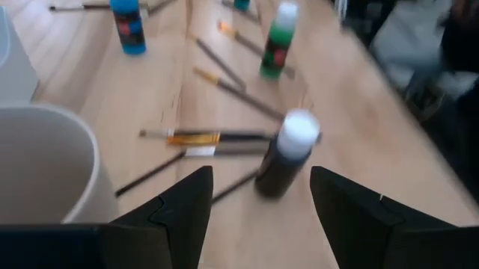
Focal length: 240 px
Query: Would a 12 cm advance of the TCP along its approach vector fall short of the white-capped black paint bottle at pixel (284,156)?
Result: No
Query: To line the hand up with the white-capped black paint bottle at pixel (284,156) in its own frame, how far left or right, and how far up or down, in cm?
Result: It's 2.3 cm right and 2.3 cm down in the gripper's frame.
